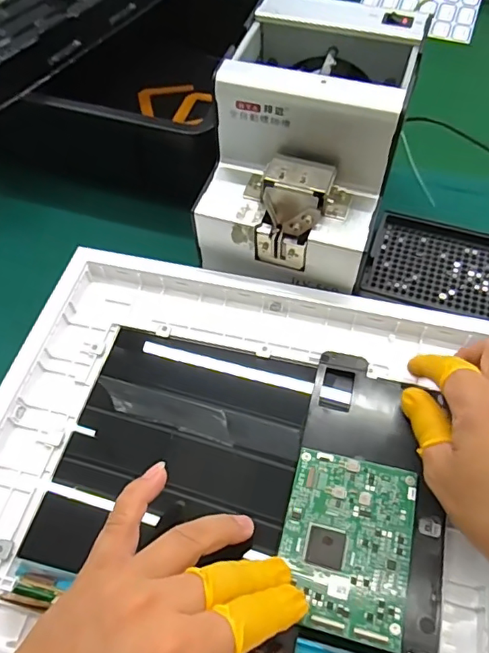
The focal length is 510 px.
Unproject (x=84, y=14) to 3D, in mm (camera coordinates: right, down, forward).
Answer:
(-141, -276, 461)

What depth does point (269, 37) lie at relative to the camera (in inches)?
15.25

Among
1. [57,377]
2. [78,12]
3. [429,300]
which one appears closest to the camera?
[57,377]

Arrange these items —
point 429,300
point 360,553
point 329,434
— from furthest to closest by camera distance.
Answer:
point 429,300, point 329,434, point 360,553

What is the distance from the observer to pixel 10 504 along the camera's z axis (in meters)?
0.311

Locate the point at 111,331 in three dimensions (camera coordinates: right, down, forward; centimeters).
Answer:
(-9.8, 0.4, 37.7)

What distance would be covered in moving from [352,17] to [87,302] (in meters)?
0.285

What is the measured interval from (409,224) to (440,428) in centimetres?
20.9

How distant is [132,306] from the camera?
38.8cm

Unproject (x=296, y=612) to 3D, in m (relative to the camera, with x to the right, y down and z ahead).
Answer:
(0.025, 0.137, 0.241)

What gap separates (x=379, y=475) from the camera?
0.988ft

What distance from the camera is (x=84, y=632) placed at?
8.10 inches

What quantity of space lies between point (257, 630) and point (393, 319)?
0.222 meters

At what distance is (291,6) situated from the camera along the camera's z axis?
1.249 feet

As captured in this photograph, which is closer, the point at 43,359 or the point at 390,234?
the point at 43,359

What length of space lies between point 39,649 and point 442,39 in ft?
2.400

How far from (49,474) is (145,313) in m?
0.130

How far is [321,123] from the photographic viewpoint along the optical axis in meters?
0.343

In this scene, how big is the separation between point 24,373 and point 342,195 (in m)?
0.251

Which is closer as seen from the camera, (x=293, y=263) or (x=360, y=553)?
(x=360, y=553)

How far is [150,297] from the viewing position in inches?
15.50

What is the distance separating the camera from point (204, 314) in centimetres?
38.3

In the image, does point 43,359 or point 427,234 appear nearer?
point 43,359
